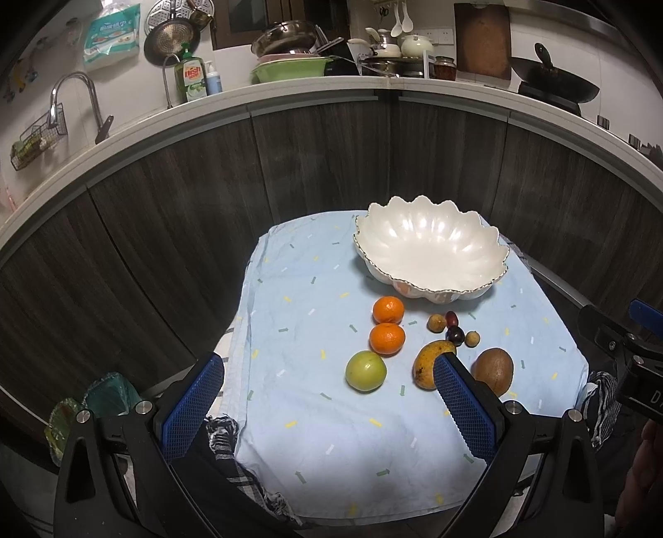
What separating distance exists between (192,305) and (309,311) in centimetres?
42.8

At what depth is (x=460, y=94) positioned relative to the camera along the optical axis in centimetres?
42.6

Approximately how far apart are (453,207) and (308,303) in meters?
0.361

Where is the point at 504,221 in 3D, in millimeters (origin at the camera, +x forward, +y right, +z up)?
(527, 455, 153)

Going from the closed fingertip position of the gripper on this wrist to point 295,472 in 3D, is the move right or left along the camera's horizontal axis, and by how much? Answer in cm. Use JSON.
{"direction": "left", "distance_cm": 3.5}

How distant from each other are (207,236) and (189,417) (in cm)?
57.4

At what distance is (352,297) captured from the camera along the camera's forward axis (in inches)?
15.97

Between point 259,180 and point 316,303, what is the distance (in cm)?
35.9

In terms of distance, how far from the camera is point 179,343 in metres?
0.668

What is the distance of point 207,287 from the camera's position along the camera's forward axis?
0.640 metres

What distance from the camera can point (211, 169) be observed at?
0.483 m

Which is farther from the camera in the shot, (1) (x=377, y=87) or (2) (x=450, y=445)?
(1) (x=377, y=87)

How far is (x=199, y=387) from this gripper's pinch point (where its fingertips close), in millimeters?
69

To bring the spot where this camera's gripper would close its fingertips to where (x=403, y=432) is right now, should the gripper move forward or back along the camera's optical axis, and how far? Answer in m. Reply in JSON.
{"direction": "forward", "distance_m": 0.113}

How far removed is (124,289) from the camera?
48.1 centimetres

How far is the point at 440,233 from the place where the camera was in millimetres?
493

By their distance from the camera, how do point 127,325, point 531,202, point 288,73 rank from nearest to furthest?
point 531,202 → point 127,325 → point 288,73

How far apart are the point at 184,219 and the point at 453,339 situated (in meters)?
0.581

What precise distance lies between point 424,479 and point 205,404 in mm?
249

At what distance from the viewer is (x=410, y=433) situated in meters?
0.240

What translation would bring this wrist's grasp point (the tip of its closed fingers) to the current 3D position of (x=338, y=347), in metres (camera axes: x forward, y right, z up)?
(0.210, 0.014, -0.056)

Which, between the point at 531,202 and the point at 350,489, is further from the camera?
the point at 531,202

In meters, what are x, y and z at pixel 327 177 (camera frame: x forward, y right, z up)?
(0.677, 0.000, 0.292)

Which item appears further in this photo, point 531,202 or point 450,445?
point 531,202

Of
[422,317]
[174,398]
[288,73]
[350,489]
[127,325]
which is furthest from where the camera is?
[288,73]

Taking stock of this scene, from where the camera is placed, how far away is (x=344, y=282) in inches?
17.00

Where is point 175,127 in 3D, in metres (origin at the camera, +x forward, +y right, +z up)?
(0.378, -0.308, 0.312)
